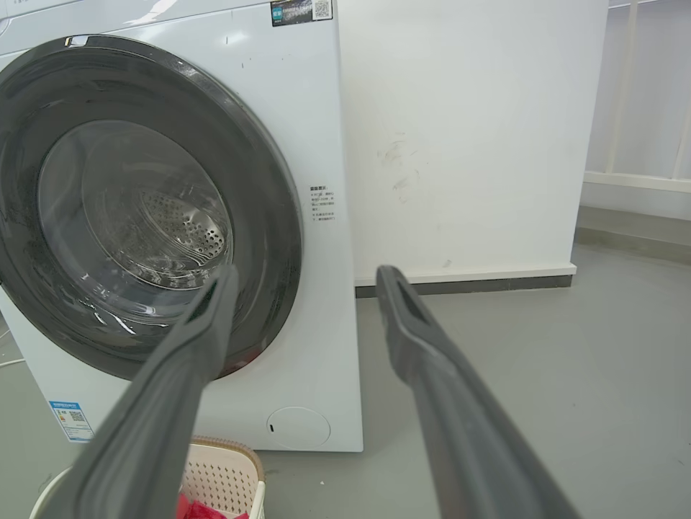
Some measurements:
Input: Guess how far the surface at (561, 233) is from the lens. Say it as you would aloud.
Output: one hundred twelve centimetres
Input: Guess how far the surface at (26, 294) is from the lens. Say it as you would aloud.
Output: forty-eight centimetres
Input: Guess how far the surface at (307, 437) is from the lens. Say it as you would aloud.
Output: sixty-five centimetres
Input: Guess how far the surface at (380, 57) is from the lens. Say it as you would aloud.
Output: ninety-three centimetres
